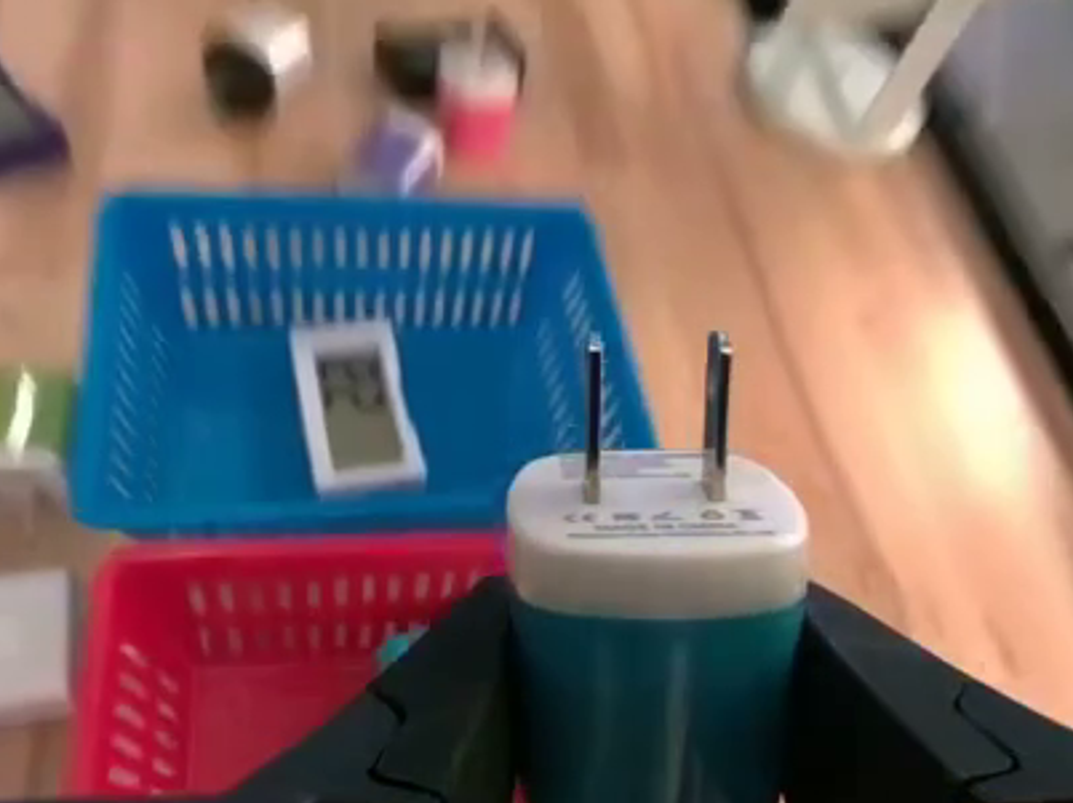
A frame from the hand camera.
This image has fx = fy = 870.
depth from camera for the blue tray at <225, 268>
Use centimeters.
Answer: 28.2 cm.
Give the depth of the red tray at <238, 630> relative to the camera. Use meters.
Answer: 0.232 m.
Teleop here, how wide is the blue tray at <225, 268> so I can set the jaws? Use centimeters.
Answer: 15.4 cm.
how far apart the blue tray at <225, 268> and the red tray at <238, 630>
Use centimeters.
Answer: 12.2 cm.
